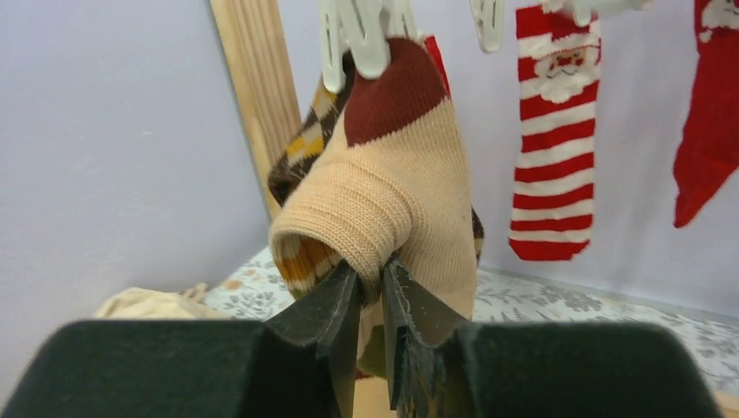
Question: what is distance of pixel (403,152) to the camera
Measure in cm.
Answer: 15.1 centimetres

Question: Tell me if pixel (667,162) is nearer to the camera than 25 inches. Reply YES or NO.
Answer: YES

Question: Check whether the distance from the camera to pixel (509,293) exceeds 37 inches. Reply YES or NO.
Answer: NO

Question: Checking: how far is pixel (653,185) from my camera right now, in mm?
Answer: 465 millimetres

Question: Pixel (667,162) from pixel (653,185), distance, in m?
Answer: 0.032 metres

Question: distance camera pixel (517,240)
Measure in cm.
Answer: 40.0 centimetres

